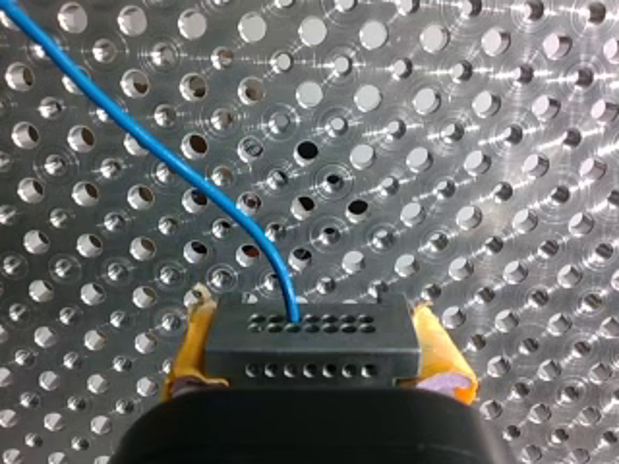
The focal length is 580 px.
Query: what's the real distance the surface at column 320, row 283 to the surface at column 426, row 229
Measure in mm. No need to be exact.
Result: ~45 millimeters
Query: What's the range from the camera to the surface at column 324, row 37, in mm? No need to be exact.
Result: ~196 millimeters
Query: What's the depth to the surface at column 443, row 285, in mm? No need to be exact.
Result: ~221 millimeters
